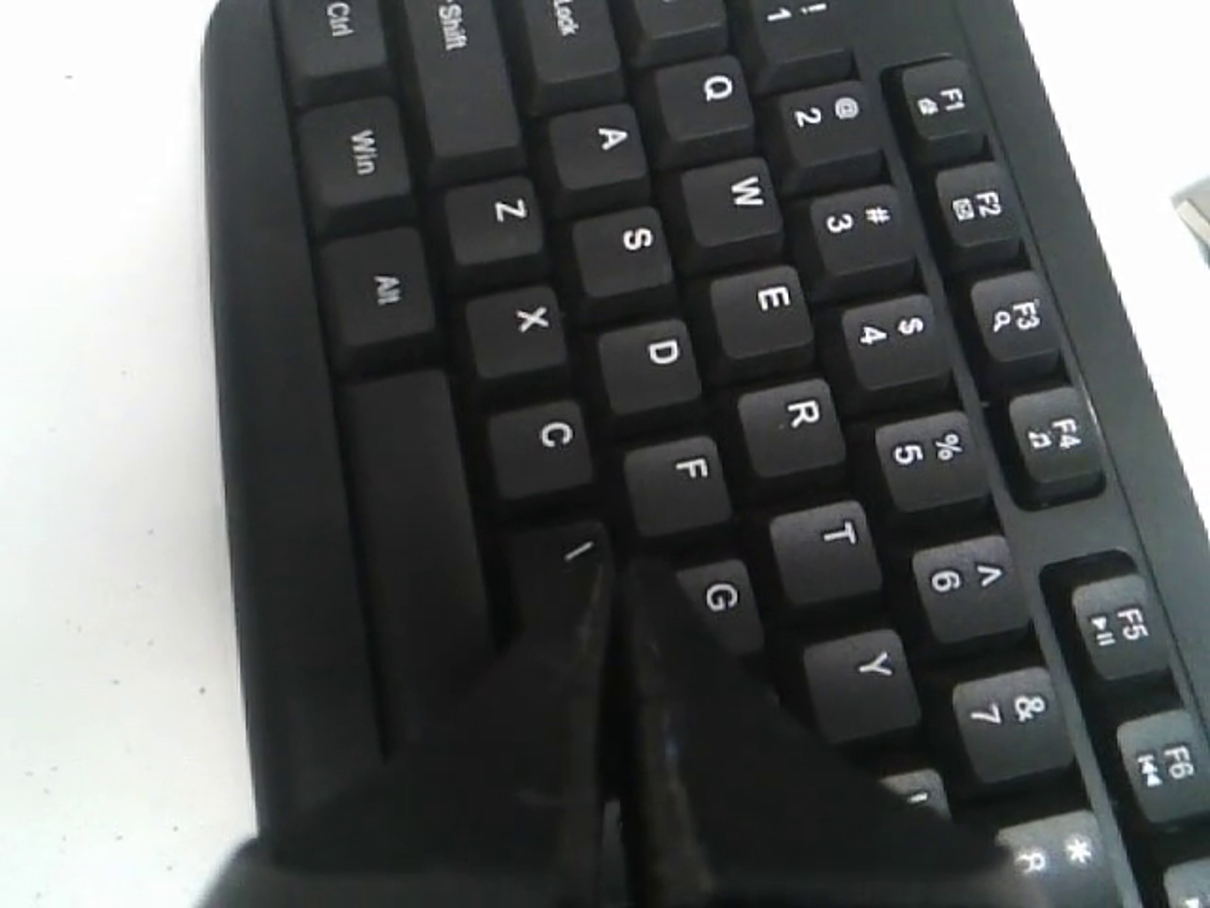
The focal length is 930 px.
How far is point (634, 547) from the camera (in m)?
0.138
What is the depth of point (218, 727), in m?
0.152
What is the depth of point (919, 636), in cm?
13.5
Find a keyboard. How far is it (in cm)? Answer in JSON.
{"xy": [721, 288], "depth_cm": 14.6}
